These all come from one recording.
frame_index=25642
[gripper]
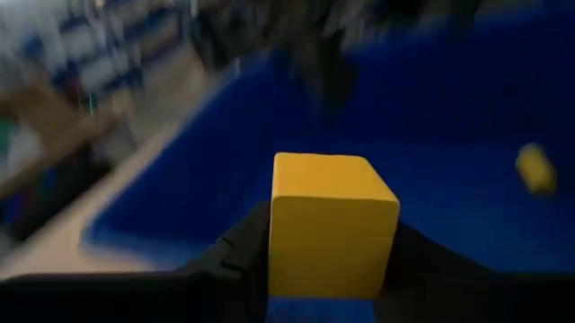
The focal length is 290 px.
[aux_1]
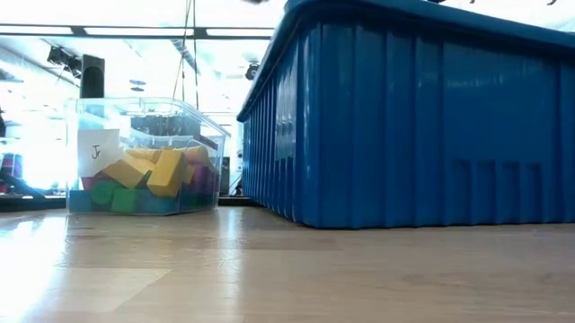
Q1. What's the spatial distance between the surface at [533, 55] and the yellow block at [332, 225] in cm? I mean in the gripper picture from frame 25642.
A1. 47.3 centimeters

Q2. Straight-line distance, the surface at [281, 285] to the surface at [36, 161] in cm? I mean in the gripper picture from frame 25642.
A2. 233.0 centimeters

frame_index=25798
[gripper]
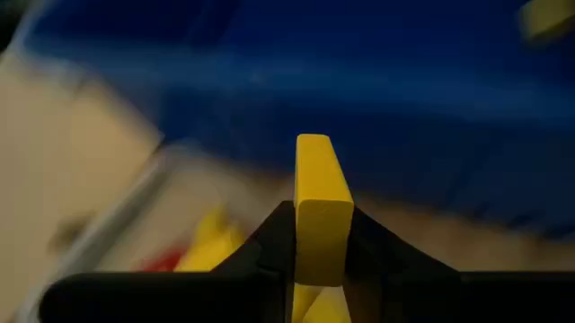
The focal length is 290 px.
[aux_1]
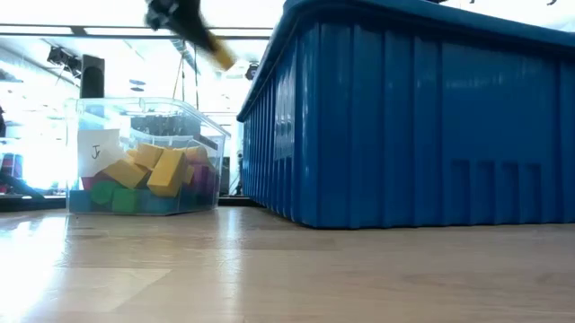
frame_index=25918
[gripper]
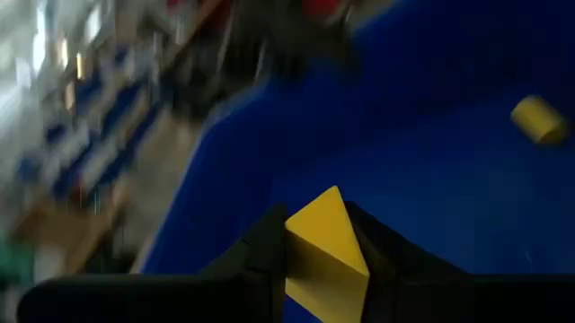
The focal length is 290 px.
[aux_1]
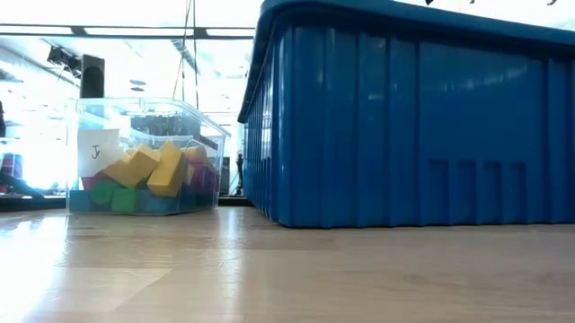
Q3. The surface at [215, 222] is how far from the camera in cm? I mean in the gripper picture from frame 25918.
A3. 52.9 centimeters

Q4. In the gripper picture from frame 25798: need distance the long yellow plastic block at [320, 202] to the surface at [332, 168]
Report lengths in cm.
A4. 2.1 centimeters

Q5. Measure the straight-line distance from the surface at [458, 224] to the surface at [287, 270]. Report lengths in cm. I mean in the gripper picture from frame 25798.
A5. 30.5 centimeters

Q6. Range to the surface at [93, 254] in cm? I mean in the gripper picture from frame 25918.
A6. 193.9 centimeters

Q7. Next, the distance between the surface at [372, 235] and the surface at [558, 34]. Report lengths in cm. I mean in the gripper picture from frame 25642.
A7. 46.6 centimeters

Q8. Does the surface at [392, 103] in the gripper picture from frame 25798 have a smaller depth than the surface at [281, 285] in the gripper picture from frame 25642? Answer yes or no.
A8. No

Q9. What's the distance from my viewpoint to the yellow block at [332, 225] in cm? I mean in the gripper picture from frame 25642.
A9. 7.1 centimeters

